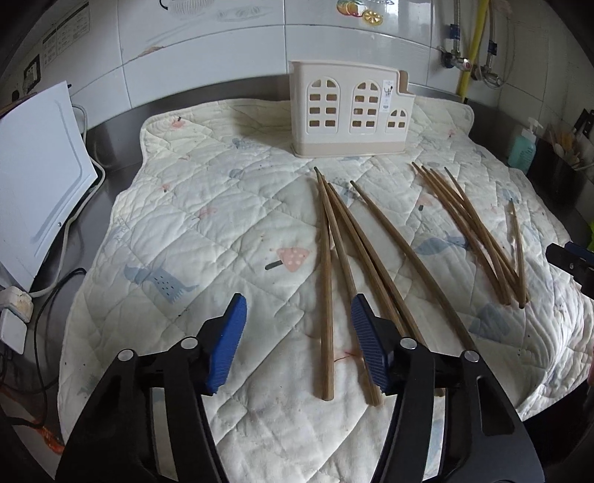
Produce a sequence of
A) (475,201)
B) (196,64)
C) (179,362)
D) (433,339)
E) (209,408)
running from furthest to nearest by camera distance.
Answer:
1. (196,64)
2. (475,201)
3. (433,339)
4. (209,408)
5. (179,362)

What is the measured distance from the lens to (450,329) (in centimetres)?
14.0

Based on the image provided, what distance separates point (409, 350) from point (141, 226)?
0.283 m

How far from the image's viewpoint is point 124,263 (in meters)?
0.186

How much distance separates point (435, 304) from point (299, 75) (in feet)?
0.958

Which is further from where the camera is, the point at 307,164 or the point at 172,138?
the point at 172,138

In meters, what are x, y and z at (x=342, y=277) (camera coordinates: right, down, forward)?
(0.034, 0.030, 0.179)

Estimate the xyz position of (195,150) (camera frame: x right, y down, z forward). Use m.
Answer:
(-0.188, -0.162, 0.362)

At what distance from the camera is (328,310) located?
0.157 m

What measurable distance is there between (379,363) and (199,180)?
30.0cm

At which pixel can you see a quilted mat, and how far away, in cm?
(208, 230), 21.7 cm

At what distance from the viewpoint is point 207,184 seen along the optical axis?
0.277 metres

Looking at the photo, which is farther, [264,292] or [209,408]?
[264,292]

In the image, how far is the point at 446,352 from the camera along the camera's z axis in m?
0.128

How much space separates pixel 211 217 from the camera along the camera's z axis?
0.231 m

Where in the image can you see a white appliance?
[33,178]

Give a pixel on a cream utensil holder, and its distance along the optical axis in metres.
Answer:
(351, 110), 0.275 metres

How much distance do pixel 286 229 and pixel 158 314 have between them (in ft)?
0.454

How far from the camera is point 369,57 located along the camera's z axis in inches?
13.59

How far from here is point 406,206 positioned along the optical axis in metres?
0.240
